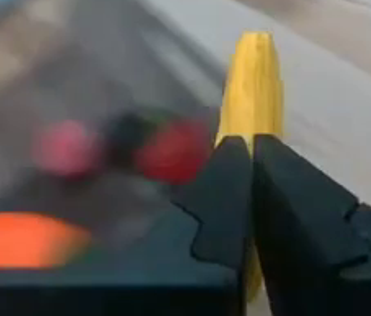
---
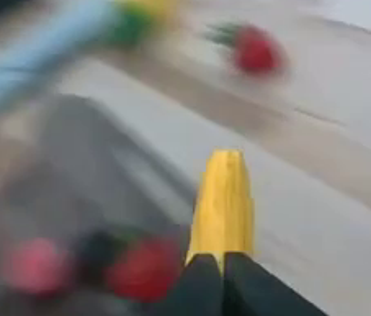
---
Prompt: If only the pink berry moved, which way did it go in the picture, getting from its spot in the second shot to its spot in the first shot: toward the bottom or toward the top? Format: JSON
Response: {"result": "toward the top"}

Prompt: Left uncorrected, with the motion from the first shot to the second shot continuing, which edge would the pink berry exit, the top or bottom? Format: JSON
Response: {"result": "bottom"}

